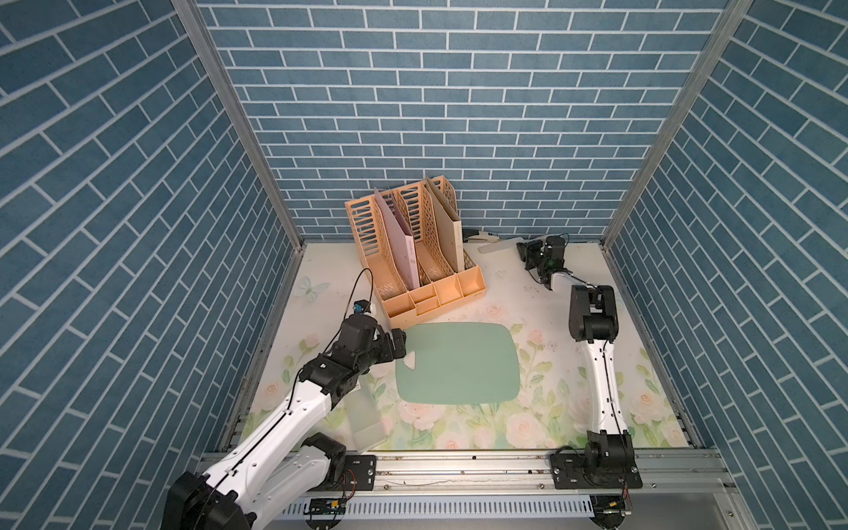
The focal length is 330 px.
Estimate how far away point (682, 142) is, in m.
0.90
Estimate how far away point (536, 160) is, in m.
1.01
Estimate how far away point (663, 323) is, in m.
0.97
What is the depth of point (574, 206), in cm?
116.0
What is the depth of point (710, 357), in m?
0.81
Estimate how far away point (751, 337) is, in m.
0.70
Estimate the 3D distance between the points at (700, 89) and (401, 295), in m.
0.96
